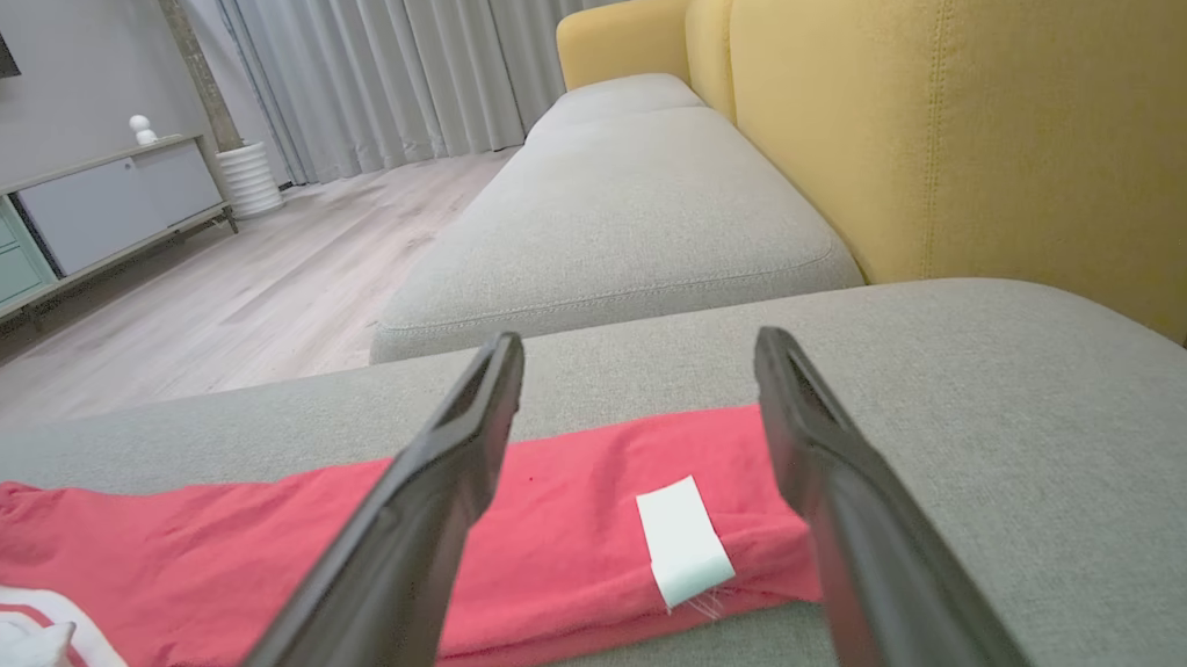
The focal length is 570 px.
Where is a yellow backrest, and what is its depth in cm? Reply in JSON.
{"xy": [998, 37], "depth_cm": 44.4}
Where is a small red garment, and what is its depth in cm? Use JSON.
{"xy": [168, 567], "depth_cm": 24.5}
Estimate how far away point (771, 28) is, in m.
0.97
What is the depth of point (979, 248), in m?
0.52
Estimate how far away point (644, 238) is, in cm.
64.9
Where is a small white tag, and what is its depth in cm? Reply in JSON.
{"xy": [689, 559], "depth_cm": 20.4}
